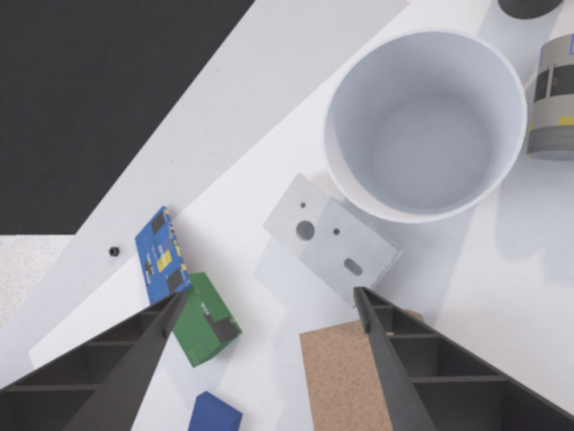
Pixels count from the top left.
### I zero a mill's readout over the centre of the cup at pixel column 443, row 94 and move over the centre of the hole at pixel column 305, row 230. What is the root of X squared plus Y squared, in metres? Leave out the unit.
0.096

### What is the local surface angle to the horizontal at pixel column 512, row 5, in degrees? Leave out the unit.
89

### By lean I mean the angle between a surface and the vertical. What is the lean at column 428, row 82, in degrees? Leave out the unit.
9

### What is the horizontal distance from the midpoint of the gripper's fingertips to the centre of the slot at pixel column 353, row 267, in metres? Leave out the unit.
0.005

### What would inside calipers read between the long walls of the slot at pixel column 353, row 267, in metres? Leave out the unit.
0.007

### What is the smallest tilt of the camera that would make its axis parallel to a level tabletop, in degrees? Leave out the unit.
64

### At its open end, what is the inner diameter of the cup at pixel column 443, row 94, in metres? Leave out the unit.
0.092

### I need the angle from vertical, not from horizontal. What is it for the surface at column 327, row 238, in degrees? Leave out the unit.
90

